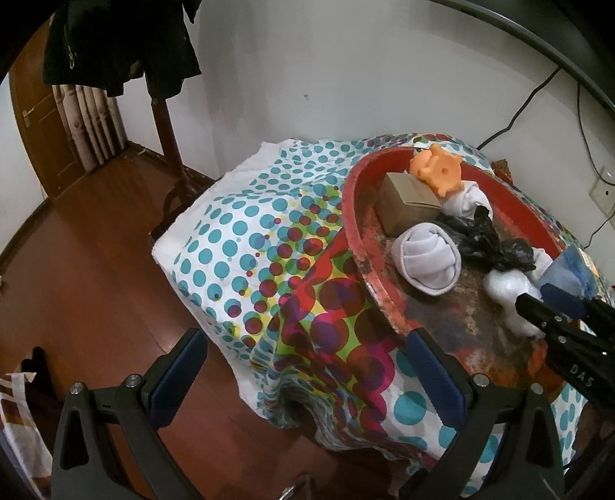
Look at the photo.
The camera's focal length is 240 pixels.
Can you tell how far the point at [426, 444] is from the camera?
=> That's 4.4 in.
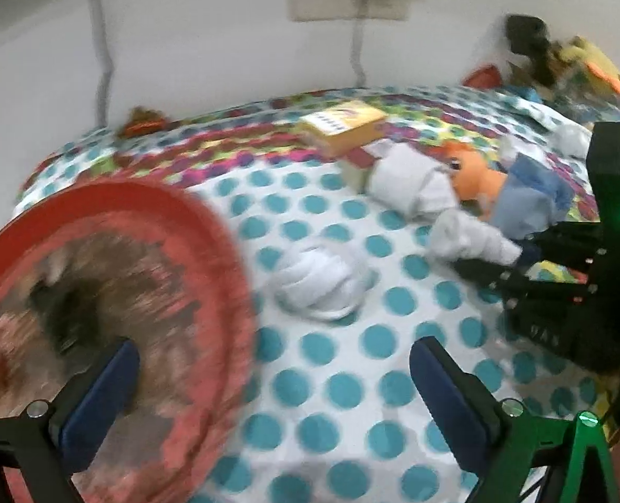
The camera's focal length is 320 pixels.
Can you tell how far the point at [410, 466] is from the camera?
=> That's 6.1 in.
